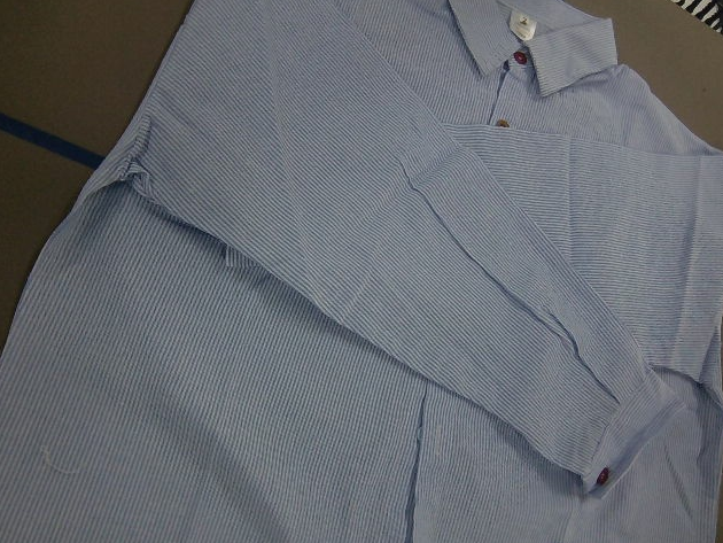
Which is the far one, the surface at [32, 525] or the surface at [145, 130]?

The surface at [145, 130].

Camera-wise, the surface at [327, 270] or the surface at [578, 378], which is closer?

The surface at [327, 270].

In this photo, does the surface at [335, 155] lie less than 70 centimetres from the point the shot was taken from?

Yes.

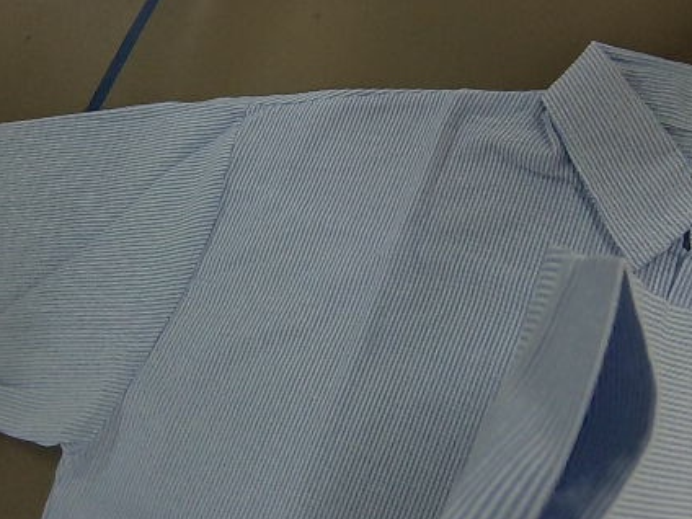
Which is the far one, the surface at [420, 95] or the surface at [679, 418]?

The surface at [420, 95].

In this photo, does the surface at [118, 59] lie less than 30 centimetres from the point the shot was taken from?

No.

